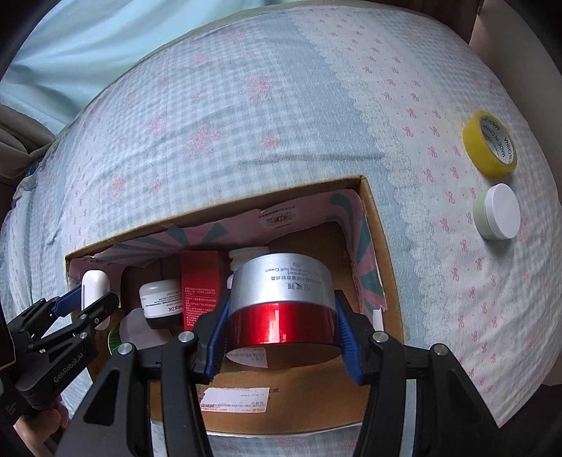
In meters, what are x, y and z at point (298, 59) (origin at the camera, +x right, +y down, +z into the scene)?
(0.025, -0.273, 0.239)

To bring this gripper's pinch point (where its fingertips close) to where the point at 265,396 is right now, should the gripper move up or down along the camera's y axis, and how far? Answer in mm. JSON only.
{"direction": "down", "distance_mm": 96}

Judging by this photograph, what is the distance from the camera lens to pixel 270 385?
6.41 inches

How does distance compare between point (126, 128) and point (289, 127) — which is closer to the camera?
point (289, 127)

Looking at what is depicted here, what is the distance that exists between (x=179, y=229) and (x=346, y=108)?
0.232 metres

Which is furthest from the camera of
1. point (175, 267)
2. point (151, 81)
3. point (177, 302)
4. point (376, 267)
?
point (151, 81)

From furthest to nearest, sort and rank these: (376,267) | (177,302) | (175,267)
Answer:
(175,267) > (177,302) > (376,267)

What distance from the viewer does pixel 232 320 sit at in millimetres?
90

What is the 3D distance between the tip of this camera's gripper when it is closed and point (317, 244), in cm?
9.3

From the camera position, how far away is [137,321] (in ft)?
0.588

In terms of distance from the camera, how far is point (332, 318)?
8.9 centimetres

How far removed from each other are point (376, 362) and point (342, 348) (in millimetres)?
23

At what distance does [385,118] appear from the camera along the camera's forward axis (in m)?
0.213

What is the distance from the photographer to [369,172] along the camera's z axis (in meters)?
0.213

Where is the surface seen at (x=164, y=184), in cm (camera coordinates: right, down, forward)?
(-15.2, -7.4, 24.4)

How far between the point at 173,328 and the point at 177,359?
0.190 m

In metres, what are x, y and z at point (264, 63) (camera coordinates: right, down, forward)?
(-0.026, -0.269, 0.245)

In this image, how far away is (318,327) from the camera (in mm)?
82

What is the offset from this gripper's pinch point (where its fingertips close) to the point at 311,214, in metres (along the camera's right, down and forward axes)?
(0.023, -0.056, 0.037)

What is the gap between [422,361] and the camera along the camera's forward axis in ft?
0.199

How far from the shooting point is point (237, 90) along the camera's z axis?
0.804ft

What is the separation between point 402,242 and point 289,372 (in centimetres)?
17.4

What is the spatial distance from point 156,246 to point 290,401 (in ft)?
0.584

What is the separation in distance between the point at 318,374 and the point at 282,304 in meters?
0.130

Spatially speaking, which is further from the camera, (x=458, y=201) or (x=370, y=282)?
(x=458, y=201)

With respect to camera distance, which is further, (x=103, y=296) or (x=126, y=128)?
(x=126, y=128)

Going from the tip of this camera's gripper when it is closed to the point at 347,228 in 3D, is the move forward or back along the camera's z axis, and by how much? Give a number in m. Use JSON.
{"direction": "forward", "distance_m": 0.051}
